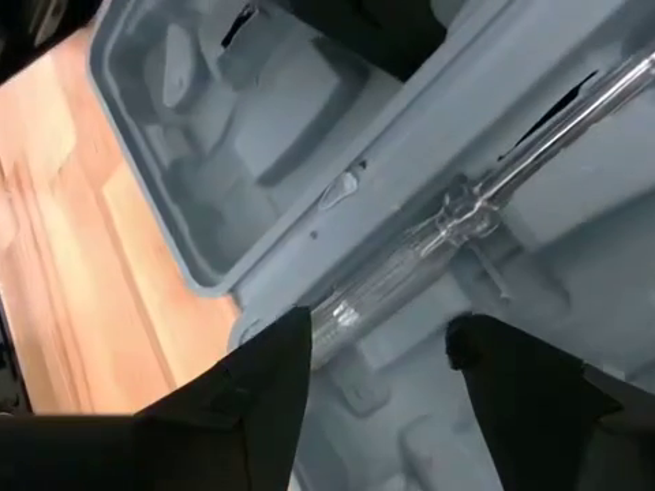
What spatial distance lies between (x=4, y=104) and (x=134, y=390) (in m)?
0.21

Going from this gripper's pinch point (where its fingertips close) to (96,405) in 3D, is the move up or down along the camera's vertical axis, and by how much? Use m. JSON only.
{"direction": "down", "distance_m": 0.063}

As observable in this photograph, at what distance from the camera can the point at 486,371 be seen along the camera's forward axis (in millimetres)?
89

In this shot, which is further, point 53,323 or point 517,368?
point 53,323

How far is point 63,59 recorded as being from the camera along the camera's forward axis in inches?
9.59

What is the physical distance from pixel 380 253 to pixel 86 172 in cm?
18.0

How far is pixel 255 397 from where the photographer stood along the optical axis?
63 mm

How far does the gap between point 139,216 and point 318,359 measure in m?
0.12

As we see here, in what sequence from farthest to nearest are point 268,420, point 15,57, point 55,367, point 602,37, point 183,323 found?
point 55,367 → point 183,323 → point 15,57 → point 602,37 → point 268,420

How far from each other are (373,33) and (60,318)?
231mm

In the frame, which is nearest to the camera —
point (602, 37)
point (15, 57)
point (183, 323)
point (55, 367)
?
point (602, 37)

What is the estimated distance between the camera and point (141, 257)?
205 millimetres

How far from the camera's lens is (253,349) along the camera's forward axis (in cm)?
8.0

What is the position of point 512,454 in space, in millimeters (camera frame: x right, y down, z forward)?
(34, 38, 79)

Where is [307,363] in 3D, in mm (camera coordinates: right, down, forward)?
(-4, 25, 95)

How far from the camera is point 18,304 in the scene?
0.28 meters

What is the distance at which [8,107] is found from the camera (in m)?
0.28

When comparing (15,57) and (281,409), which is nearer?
(281,409)

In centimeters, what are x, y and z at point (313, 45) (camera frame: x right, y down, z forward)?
(-0.5, -6.5, 14.4)

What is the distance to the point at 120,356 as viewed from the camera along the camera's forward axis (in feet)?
0.71

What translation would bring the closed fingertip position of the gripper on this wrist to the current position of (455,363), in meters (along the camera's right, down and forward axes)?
(0.018, 0.010, 0.001)

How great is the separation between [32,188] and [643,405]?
0.31m

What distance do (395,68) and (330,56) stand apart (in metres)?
0.03

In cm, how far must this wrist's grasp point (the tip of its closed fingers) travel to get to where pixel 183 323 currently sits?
11.0

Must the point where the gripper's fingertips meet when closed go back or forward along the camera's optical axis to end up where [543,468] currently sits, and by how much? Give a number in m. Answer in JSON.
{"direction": "back", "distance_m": 0.040}

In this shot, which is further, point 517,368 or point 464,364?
point 464,364

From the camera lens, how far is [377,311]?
12.8 cm
